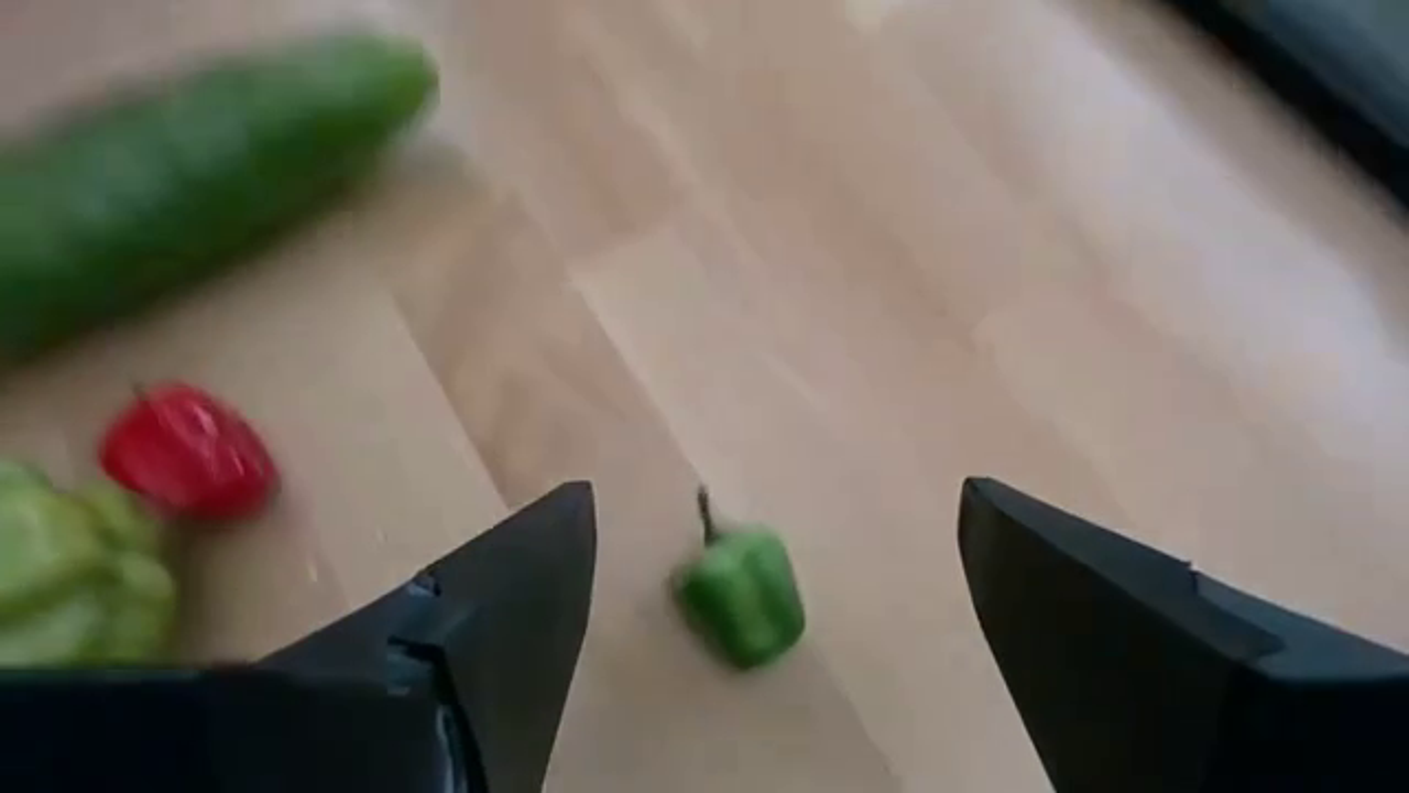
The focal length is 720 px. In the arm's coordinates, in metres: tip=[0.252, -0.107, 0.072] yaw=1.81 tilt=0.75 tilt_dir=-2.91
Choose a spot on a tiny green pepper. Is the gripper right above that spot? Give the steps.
Tiny green pepper: at (740, 595)
Where the gripper would land: (742, 585)
Offset right in the image: about -0.001 m
Offset up in the image: about -0.003 m
Image right, in the arm's axes = (cos(yaw), sin(yaw)) = (cos(1.81), sin(1.81)) = (-0.237, 0.972)
Image up, in the arm's axes = (-sin(yaw), cos(yaw)) = (-0.972, -0.237)
Move = offset right * image right + offset up * image up = -0.001 * (-0.237, 0.972) + (-0.003) * (-0.972, -0.237) = (0.003, 0.000) m
Goal = tip + move = (0.252, -0.107) + (0.003, 0.000) = (0.255, -0.107) m
Distance to move = sqrt(0.003^2 + 0.000^2) = 0.003 m
Lined up (within 0.02 m)? 0.003 < 0.02, so yes
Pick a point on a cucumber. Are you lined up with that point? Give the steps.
Cucumber: at (199, 164)
Where the gripper would land: (742, 585)
Offset right in the image: about -0.144 m
Offset up in the image: about 0.105 m
Image right, in the arm's axes = (cos(yaw), sin(yaw)) = (cos(1.81), sin(1.81)) = (-0.237, 0.972)
Image up, in the arm's axes = (-sin(yaw), cos(yaw)) = (-0.972, -0.237)
Move = offset right * image right + offset up * image up = -0.144 * (-0.237, 0.972) + 0.105 * (-0.972, -0.237) = (-0.068, -0.165) m
Goal = tip + move = (0.252, -0.107) + (-0.068, -0.165) = (0.184, -0.272) m
Distance to move = sqrt((-0.068)^2 + (-0.165)^2) = 0.178 m
Lined up (within 0.02 m)? 0.178 >= 0.02, so no
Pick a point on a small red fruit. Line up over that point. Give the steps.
Small red fruit: at (190, 450)
Where the gripper would land: (742, 585)
Offset right in the image: about -0.137 m
Offset up in the image: about 0.030 m
Image right, in the arm's axes = (cos(yaw), sin(yaw)) = (cos(1.81), sin(1.81)) = (-0.237, 0.972)
Image up, in the arm's axes = (-sin(yaw), cos(yaw)) = (-0.972, -0.237)
Move = offset right * image right + offset up * image up = -0.137 * (-0.237, 0.972) + 0.030 * (-0.972, -0.237) = (0.003, -0.140) m
Goal = tip + move = (0.252, -0.107) + (0.003, -0.140) = (0.255, -0.247) m
Distance to move = sqrt(0.003^2 + (-0.140)^2) = 0.140 m
Already lined up (within 0.02 m)? 0.140 >= 0.02, so no
